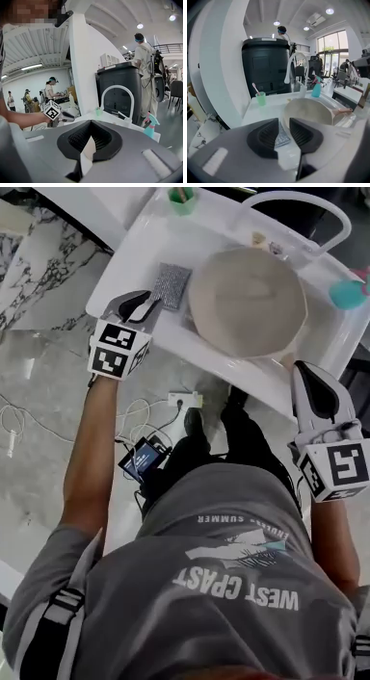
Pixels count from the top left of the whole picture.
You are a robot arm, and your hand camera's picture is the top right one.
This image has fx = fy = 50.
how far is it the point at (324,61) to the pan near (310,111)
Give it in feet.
Around 20 feet.
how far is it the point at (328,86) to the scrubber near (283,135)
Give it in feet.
Around 9 feet.
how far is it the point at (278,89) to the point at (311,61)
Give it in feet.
Around 6 feet.
